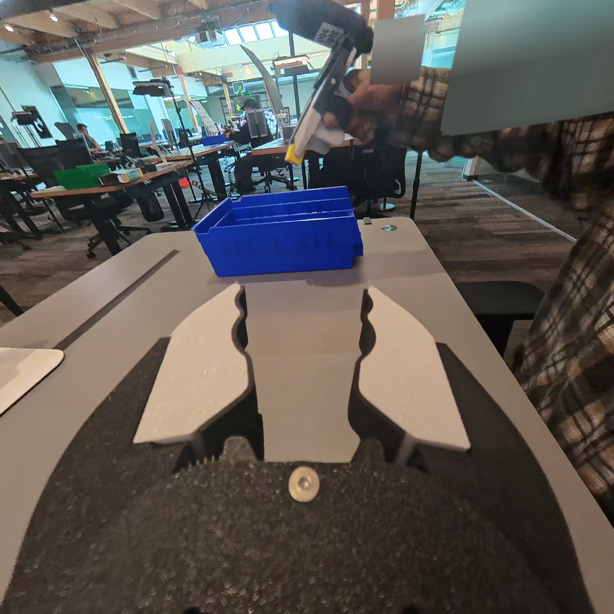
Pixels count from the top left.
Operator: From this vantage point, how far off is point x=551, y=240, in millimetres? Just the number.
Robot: 2030
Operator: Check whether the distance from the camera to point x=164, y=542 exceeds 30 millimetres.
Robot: yes
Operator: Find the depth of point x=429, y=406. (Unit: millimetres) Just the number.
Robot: 69
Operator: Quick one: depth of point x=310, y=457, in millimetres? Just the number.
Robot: 223
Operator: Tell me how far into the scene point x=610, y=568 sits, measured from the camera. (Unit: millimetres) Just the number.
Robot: 155
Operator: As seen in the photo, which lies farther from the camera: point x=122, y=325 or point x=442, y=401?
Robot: point x=122, y=325
